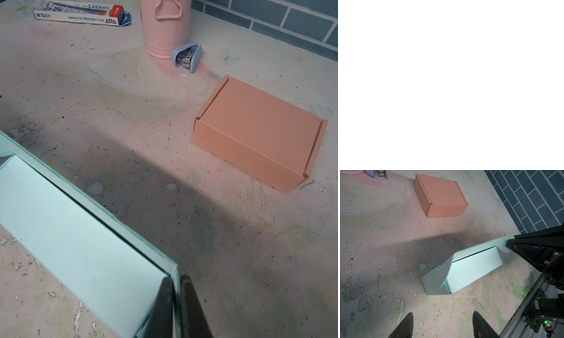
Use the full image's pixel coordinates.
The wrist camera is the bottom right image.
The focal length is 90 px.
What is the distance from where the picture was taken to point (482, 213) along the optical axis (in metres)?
0.47

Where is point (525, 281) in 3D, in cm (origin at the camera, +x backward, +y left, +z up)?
(-44.7, -32.3, -11.5)

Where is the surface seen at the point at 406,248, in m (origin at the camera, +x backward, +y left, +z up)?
(-0.223, 0.114, 0.013)

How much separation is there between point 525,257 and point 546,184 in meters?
0.59

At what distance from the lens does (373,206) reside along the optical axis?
0.22 metres

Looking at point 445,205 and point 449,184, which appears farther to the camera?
point 449,184

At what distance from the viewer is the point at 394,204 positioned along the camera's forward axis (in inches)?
9.91

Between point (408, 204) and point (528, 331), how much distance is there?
1.819 ft

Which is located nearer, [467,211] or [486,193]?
[467,211]

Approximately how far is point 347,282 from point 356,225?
112 mm

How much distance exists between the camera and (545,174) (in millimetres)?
558

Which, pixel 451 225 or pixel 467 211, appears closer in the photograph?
pixel 451 225

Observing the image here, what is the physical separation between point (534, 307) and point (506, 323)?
0.17 meters

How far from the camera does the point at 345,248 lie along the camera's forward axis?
0.16 metres

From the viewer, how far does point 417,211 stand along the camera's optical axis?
0.28 meters

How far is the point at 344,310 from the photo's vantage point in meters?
0.13

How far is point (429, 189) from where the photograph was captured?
10.94 inches
